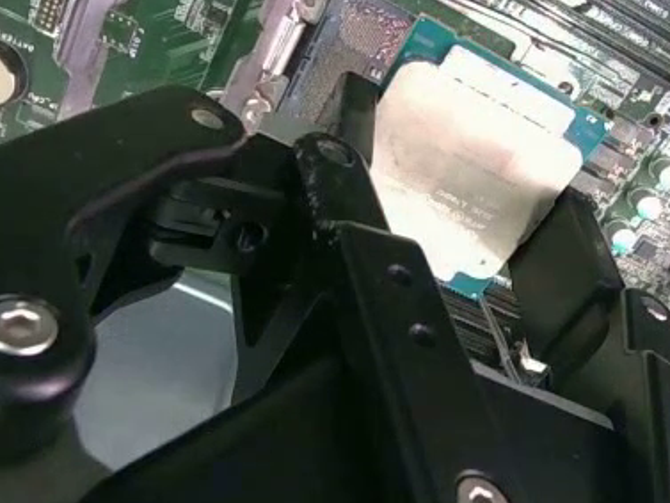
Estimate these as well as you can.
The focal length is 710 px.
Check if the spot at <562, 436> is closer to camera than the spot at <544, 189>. yes
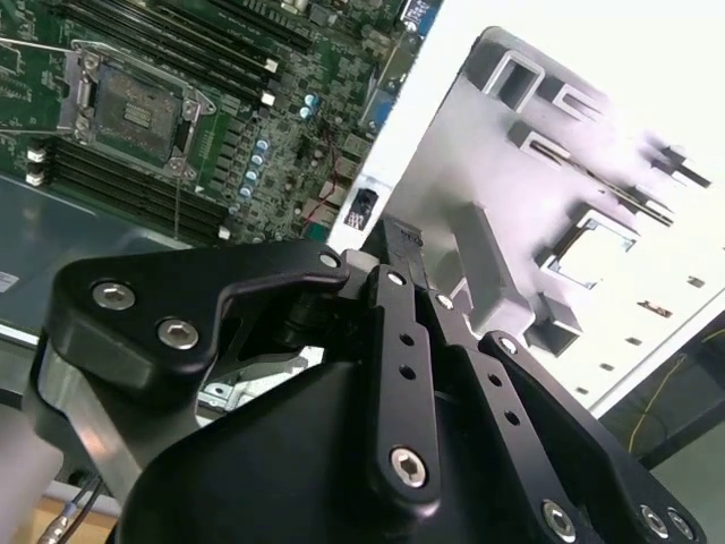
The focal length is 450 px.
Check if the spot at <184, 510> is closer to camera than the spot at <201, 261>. yes
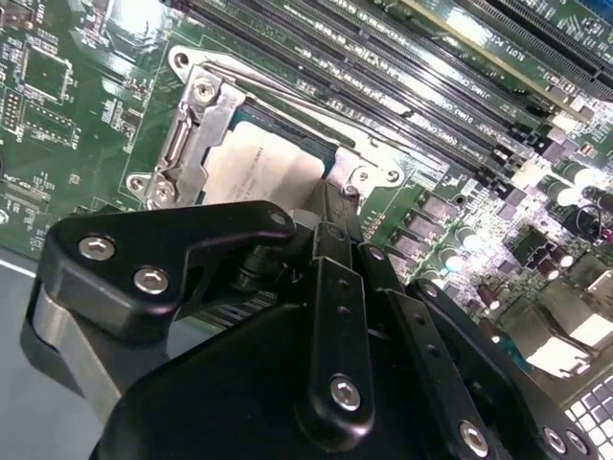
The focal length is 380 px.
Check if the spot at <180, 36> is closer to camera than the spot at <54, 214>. yes
